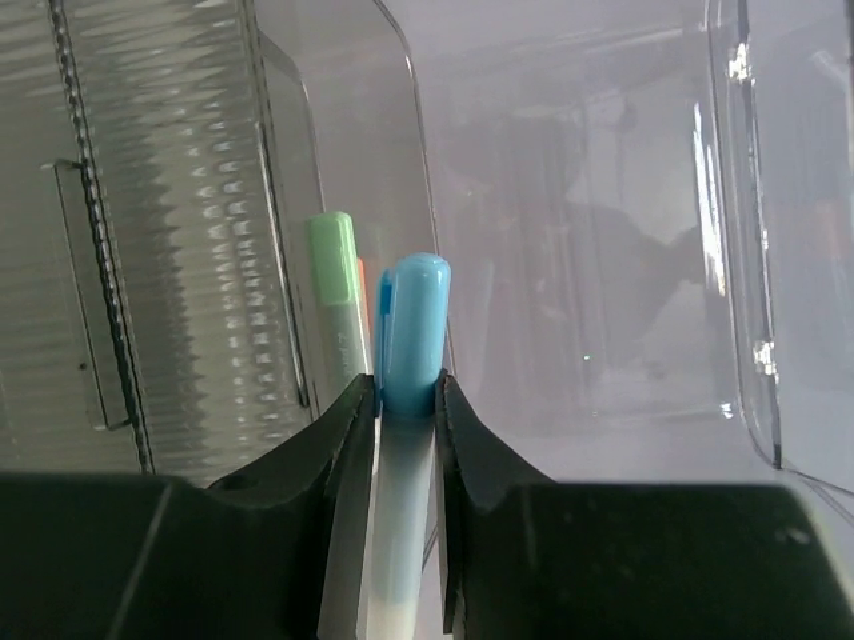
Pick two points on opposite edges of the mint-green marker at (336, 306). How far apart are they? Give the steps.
Real size ≈ 2.2 cm
Edges: (318, 309), (361, 304)
Apparent size = sqrt((361 - 318)^2 + (309 - 304)^2) = 43 px
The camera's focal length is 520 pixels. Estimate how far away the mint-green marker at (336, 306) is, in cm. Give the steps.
Depth = focal length * real size / apparent size = 520 * 2.2 / 43 = 26.6 cm
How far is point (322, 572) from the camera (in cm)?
6.3
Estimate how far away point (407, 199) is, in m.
0.30
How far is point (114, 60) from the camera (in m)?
0.13
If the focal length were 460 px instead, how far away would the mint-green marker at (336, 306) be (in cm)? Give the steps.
Depth = focal length * real size / apparent size = 460 * 2.2 / 43 = 23.5 cm
